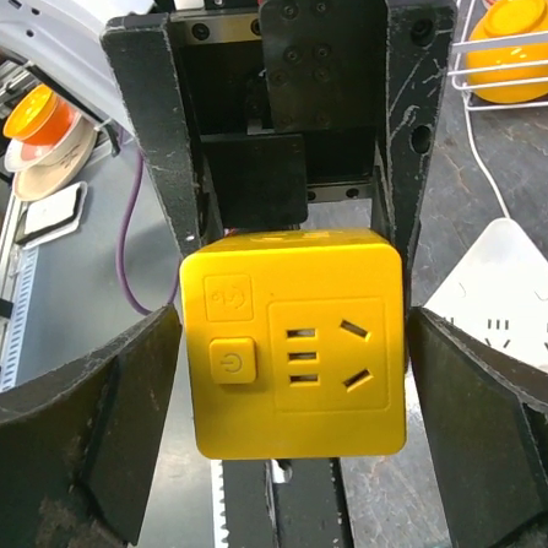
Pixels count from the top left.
(1) From the camera's view, which side of the white power strip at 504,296 faces away from the yellow cube at 294,312, right or left, so a sideways reach there won't hit the yellow cube at 294,312?
A. left B. right
Solution: B.
(2) With depth measured from the camera, does `depth(the white power strip) > depth(the yellow cube at 294,312)` hold?
A. yes B. no
Solution: A.
(3) If the white power strip is towed to the right on screen, is it being pulled toward the yellow cube at 294,312?
A. no B. yes
Solution: A.
(4) Would the camera flash's light be stronger by the time it reached the yellow cube at 294,312 than at the white power strip?
A. no B. yes
Solution: B.
